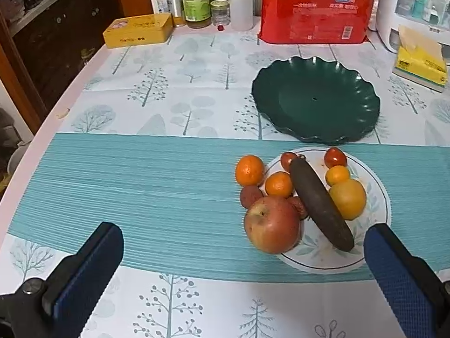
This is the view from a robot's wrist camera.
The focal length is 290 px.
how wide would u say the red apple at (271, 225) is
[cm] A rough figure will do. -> About 6 cm
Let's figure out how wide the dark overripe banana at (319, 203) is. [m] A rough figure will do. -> About 0.04 m
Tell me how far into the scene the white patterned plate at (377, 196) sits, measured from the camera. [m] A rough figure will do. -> About 0.39 m
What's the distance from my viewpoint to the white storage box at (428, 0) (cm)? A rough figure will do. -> About 58 cm
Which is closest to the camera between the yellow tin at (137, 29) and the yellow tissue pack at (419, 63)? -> The yellow tissue pack
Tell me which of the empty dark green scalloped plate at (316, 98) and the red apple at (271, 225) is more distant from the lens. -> The empty dark green scalloped plate
